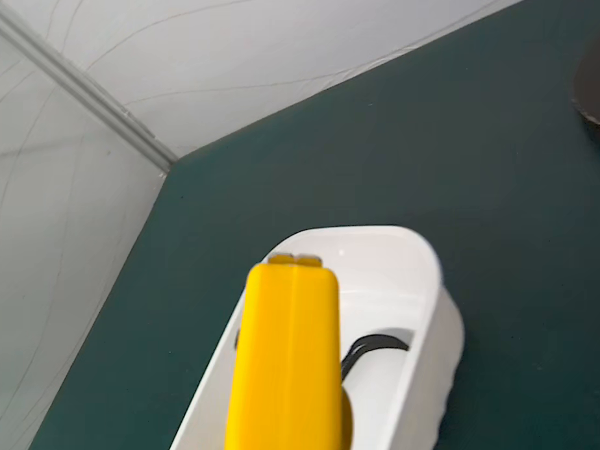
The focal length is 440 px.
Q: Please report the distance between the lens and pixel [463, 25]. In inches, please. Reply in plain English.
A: Close to 19 inches.
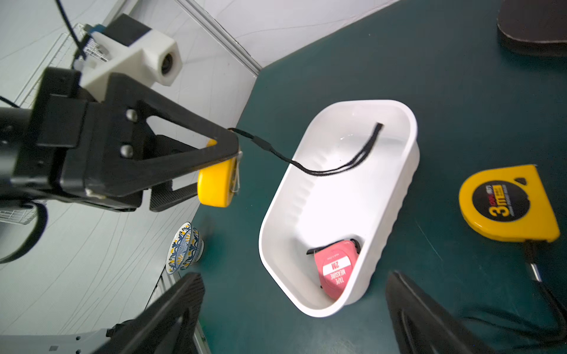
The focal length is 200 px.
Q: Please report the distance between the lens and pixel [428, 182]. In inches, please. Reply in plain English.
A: Close to 9 inches.
